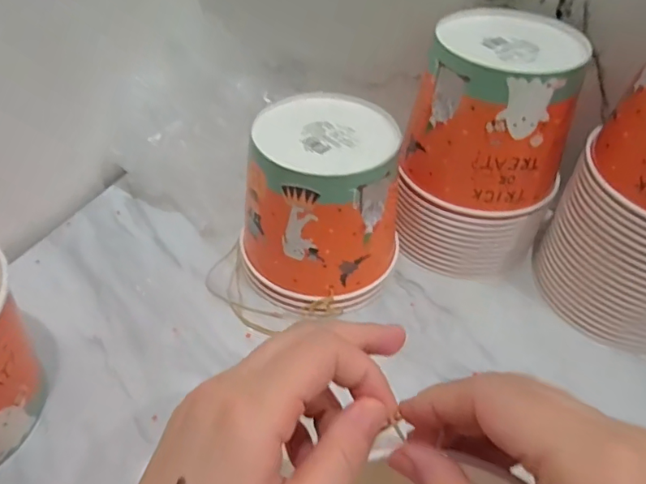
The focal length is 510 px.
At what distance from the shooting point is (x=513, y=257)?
1.759ft

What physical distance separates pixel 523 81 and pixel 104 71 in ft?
1.490

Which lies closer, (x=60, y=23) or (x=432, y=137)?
(x=432, y=137)

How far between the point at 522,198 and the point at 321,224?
191 millimetres

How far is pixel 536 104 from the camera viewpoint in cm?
41.2

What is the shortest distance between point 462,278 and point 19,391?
1.350 ft

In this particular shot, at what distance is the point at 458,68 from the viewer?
0.422 metres

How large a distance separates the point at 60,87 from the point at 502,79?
455 mm

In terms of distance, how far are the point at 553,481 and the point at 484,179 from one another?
0.339 meters

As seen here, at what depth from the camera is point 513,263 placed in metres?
0.545

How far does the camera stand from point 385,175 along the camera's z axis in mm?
426

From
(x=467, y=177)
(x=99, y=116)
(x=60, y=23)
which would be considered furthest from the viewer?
(x=99, y=116)

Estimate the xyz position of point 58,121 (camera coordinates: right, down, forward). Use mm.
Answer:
(-297, -136, 571)

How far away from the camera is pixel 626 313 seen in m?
0.456

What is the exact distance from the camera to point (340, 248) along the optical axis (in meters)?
0.447

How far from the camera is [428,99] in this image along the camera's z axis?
1.524ft

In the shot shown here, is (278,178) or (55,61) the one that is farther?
(55,61)

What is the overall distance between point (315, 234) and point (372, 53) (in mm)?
290

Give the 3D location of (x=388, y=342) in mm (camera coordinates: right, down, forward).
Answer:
(31, 48, 244)

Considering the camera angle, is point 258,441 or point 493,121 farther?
point 493,121

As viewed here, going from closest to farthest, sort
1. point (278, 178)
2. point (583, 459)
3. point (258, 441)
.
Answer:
point (583, 459) < point (258, 441) < point (278, 178)

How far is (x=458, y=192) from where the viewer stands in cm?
47.7

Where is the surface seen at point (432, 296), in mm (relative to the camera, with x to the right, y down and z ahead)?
(111, 55, 522)
